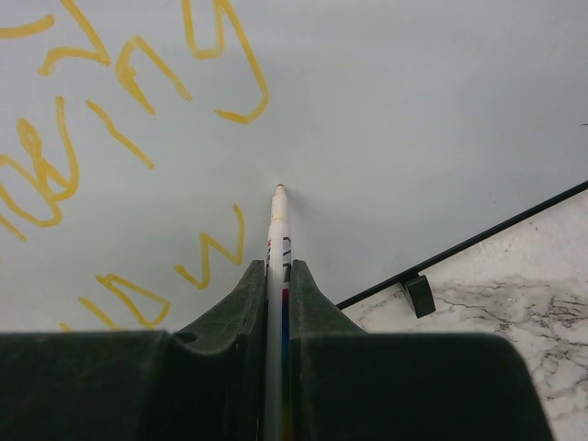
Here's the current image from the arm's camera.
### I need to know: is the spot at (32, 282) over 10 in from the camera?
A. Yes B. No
B. No

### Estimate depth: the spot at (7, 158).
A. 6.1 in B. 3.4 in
A. 6.1 in

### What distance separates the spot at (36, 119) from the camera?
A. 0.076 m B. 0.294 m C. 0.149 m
C. 0.149 m

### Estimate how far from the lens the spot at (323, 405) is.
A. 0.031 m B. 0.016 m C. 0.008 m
A. 0.031 m

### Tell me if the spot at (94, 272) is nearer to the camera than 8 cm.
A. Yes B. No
B. No

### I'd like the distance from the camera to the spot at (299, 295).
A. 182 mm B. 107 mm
B. 107 mm

